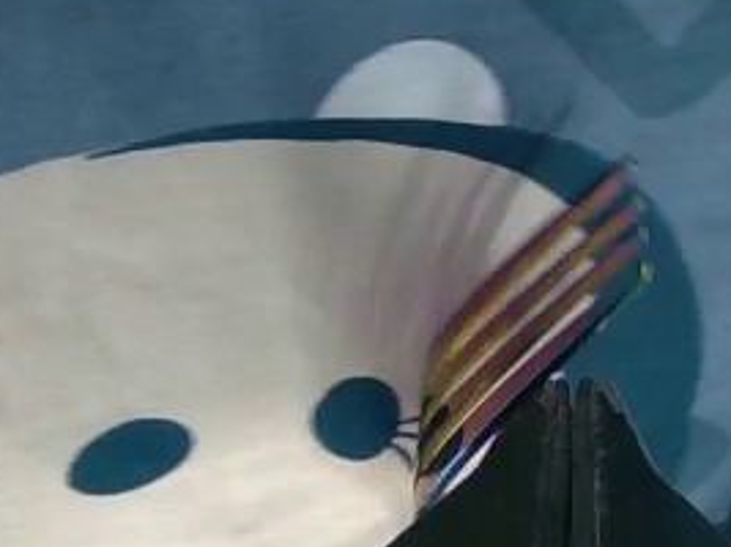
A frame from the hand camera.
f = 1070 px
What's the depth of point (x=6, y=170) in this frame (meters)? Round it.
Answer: About 0.12 meters.
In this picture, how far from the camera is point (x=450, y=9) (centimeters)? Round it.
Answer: Around 12 centimeters.
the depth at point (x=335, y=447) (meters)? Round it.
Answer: I'd say 0.16 meters.
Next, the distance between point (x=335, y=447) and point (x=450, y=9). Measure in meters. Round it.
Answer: They're about 0.07 meters apart.
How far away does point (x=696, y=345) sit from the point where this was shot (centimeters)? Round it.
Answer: Around 16 centimeters.
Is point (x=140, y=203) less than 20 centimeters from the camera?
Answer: Yes.
